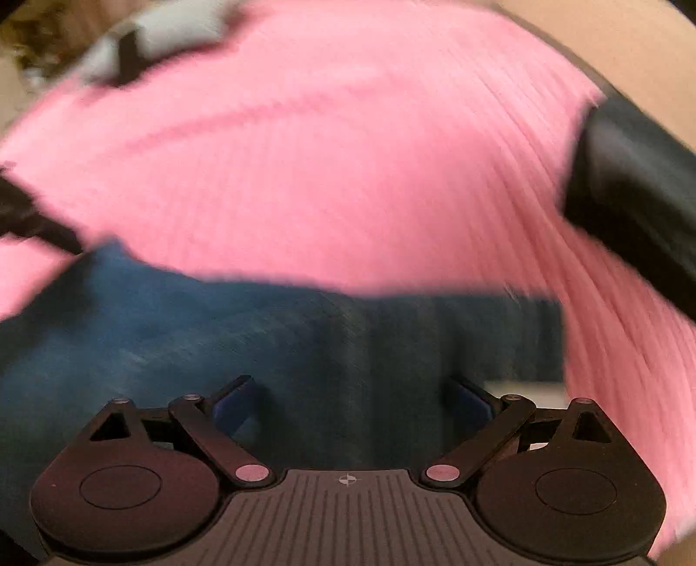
Input: Compute the depth of the surface at x=301, y=88 in camera coordinates. In centimetres, please.
Output: 31.1cm
Input: Give me the range from the camera to the surface at x=252, y=254. In centimetres, please.
Output: 19.8cm
Input: Tell me which of the surface at x=234, y=250 and the surface at x=478, y=398 is more distant from the lens.
Output: The surface at x=234, y=250
Input: What's the 3D distance the surface at x=581, y=160 to the surface at x=214, y=295? In centimetres, please.
Output: 34.7cm
Input: What is the true 3D distance from the surface at x=252, y=254 to the surface at x=478, y=398? In centimetres, please.
Output: 15.5cm
Input: Pick the farther one: the surface at x=581, y=160 or the surface at x=214, y=295.
Output: The surface at x=581, y=160
Input: What is the depth value of the surface at x=209, y=52? In centimetres, please.
Output: 43.5cm
